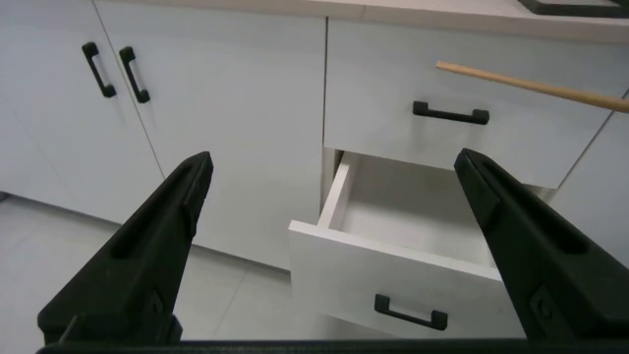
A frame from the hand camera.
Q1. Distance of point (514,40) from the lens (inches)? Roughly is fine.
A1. 15 inches

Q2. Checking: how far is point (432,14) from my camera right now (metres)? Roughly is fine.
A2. 0.38 metres

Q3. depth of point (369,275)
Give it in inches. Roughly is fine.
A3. 18 inches

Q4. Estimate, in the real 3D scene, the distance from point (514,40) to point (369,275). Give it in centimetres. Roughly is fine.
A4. 35 centimetres

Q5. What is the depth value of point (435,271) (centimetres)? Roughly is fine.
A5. 40 centimetres

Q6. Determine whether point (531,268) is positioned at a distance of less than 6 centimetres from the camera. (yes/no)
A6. no

